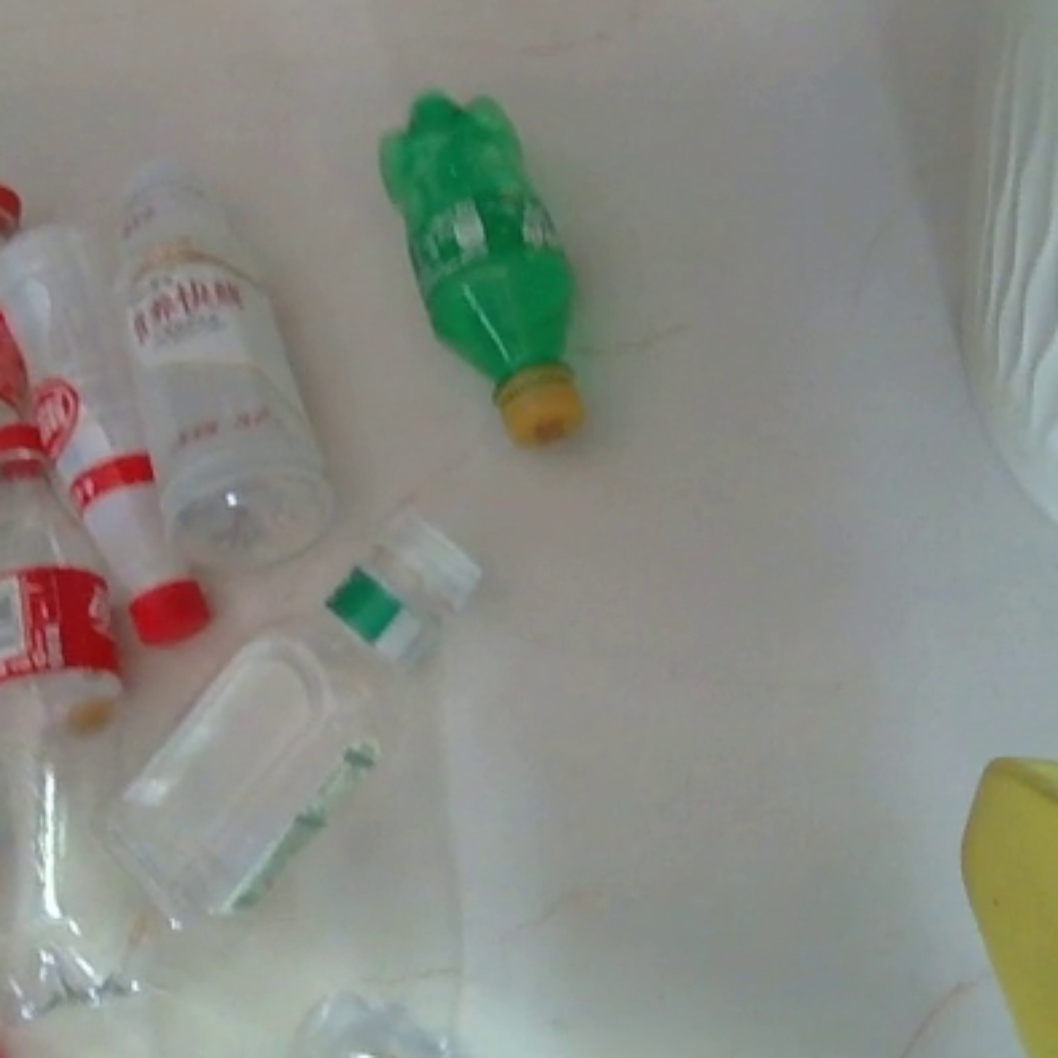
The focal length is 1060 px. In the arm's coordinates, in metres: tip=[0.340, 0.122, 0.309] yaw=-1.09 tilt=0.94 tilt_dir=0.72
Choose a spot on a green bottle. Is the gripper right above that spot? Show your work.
Green bottle: at (482, 248)
Going straight down, the gripper lands at: (715, 896)
Gap right in the image: about -0.059 m
Gap up in the image: about 0.229 m
Image right, in the arm's axes = (cos(yaw), sin(yaw)) = (cos(-1.09), sin(-1.09)) = (0.462, -0.887)
Image up, in the arm's axes = (-sin(yaw), cos(yaw)) = (0.887, 0.462)
Move = gap right * image right + gap up * image up = -0.059 * (0.462, -0.887) + 0.229 * (0.887, 0.462) = (0.176, 0.158) m
Target = tip + move = (0.340, 0.122) + (0.176, 0.158) = (0.516, 0.280) m
Length of the move = sqrt(0.176^2 + 0.158^2) = 0.237 m
Lined up (within 0.02 m)? 0.237 >= 0.02, so no
